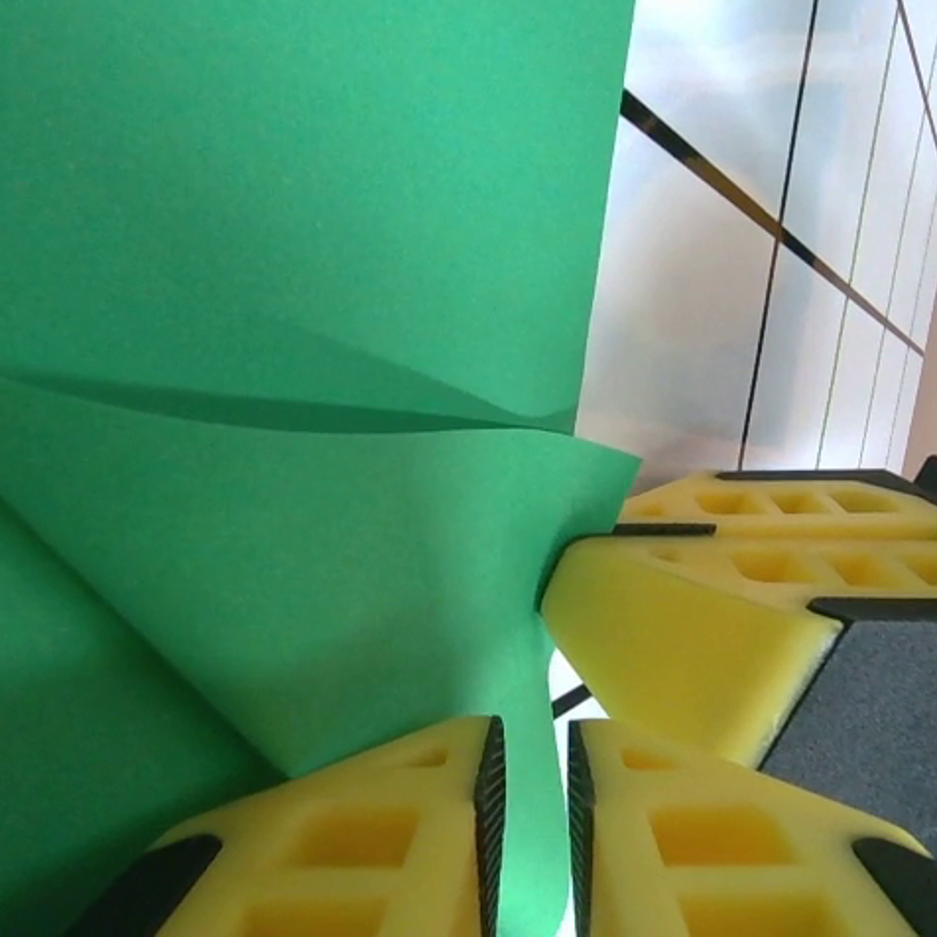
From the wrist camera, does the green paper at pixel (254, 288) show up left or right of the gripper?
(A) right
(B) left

B

